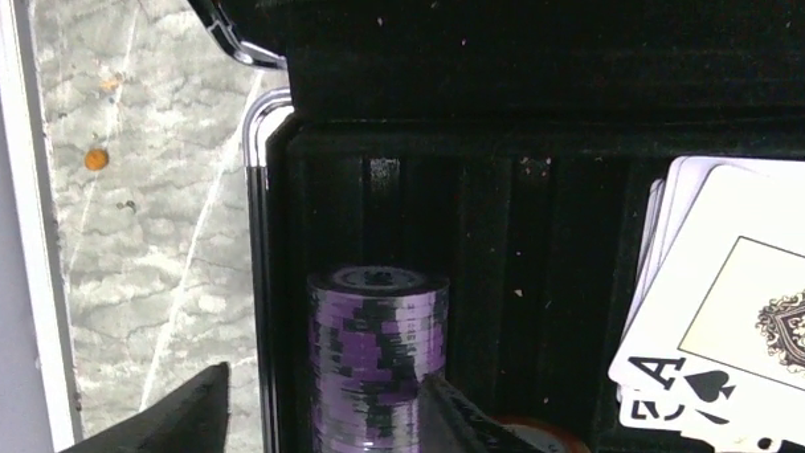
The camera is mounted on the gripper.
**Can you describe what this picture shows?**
A stack of purple and black poker chips and some playing cards, with an ace of spades on top, sit in a black case on a grey patterned surface, with dark gripper fingers at the bottom edge.

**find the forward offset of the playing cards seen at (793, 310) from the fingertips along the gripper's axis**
Around 0.6 inches forward.

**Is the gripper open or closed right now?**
It looks open.

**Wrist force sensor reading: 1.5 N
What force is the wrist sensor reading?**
1.5 N

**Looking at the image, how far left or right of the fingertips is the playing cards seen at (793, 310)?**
Probably 4.9 inches to the right.

